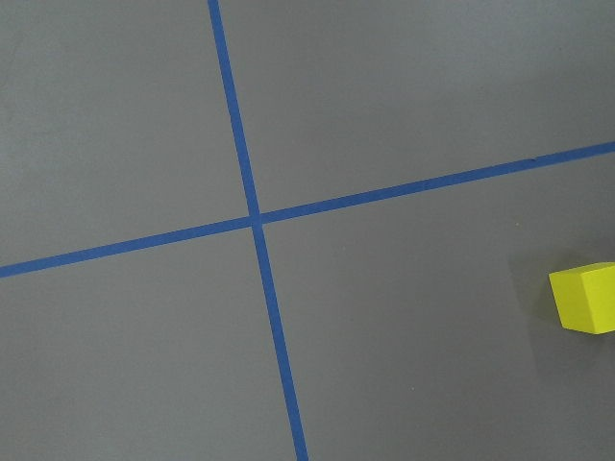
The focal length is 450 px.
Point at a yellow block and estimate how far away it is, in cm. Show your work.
Position in the image: (583, 290)
Edge pixels: (581, 267), (595, 333)
Apparent size = sqrt((595 - 581)**2 + (333 - 267)**2) = 67 px
Real size ~ 5.4 cm
Distance from the camera = focal length * real size / apparent size = 450 * 5.4 / 67 = 36.3 cm
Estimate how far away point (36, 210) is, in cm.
41.8
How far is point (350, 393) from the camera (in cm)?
40.2
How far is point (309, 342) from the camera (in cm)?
40.6
